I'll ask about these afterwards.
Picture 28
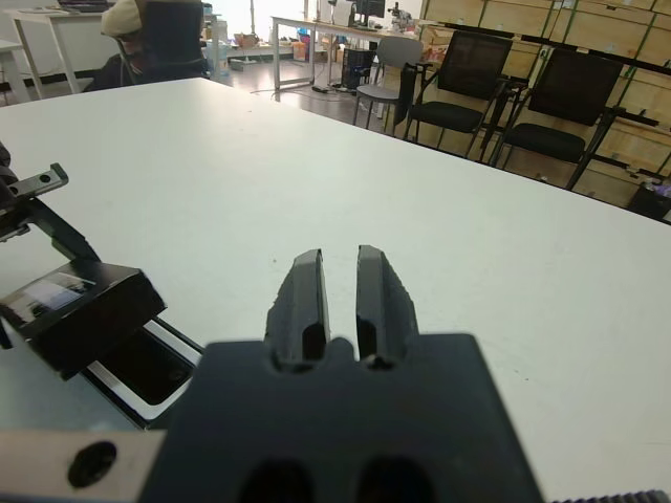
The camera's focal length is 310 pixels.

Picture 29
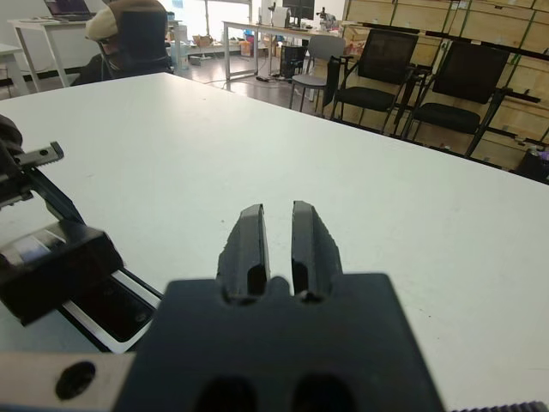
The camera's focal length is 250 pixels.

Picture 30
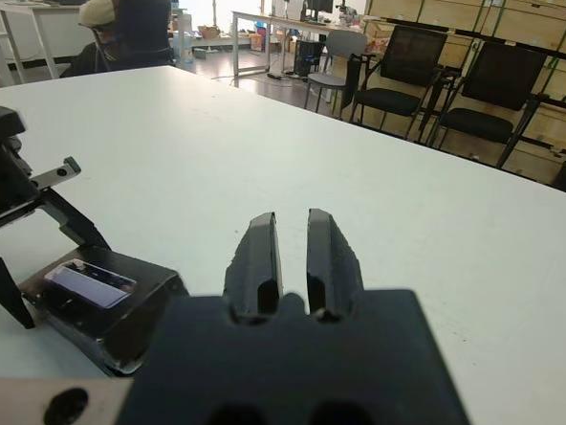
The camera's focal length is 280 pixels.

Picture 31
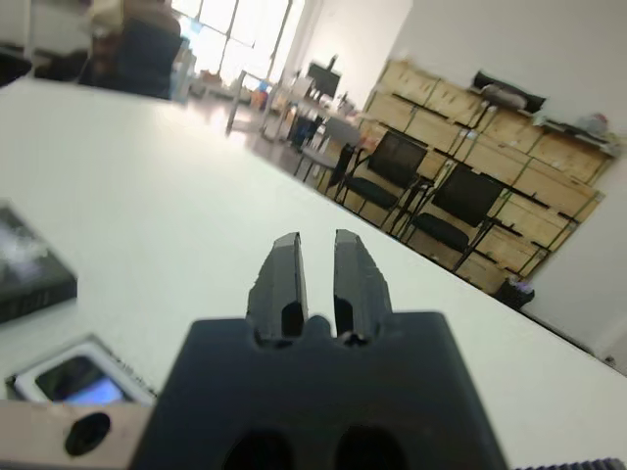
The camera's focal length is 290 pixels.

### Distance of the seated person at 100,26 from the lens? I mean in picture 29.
roughly 1755 millimetres

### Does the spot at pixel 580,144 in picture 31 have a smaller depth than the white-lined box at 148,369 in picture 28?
no

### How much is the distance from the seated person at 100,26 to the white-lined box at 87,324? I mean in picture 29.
roughly 2443 millimetres

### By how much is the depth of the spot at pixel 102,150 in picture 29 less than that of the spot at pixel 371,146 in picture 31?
2520 millimetres

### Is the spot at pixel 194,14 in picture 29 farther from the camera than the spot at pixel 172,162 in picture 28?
yes

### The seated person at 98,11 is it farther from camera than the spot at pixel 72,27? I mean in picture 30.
no

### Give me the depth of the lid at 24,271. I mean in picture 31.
roughly 197 millimetres

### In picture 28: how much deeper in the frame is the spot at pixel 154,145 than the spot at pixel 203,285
roughly 218 millimetres

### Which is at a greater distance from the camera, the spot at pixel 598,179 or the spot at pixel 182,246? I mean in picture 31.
the spot at pixel 598,179

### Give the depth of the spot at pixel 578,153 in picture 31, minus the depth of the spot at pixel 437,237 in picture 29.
2086 millimetres

